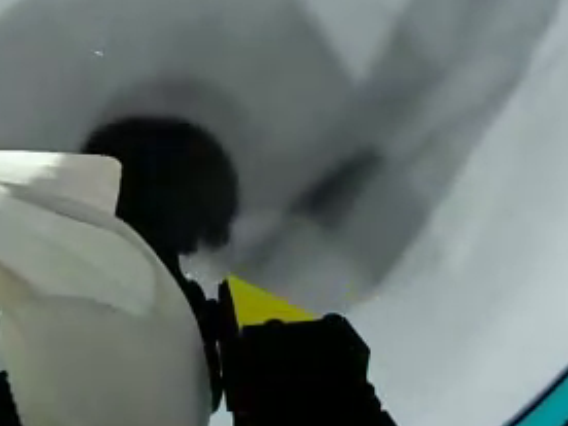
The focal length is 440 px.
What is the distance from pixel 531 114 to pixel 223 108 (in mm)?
224

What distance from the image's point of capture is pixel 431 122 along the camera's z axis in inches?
8.89

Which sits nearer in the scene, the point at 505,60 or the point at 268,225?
the point at 268,225

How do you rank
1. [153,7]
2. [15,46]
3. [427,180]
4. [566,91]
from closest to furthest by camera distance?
[15,46] → [153,7] → [427,180] → [566,91]

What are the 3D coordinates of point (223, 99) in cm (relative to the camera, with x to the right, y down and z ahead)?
(-2.5, -4.7, 17.6)

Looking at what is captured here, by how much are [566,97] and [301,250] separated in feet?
0.85

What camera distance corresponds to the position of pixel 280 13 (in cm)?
18.1

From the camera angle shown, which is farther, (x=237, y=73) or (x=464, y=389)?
(x=464, y=389)

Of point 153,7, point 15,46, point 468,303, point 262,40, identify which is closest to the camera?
point 15,46

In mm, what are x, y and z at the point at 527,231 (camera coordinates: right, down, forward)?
(178, 22, 283)

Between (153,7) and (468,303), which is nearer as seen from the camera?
(153,7)

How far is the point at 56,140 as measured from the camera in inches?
5.95

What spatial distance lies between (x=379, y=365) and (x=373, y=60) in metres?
0.17

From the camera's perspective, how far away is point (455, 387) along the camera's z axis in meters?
0.28

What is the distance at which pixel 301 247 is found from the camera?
20.3 centimetres

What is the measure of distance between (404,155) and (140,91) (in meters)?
0.14

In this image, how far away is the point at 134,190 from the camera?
0.550 feet

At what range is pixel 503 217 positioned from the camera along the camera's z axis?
266 millimetres

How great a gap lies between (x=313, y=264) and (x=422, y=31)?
0.14 metres

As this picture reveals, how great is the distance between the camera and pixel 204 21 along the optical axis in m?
0.17

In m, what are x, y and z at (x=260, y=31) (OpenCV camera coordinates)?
(-0.009, -0.078, 0.178)

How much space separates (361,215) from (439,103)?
0.254 feet

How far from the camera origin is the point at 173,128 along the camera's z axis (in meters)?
0.17
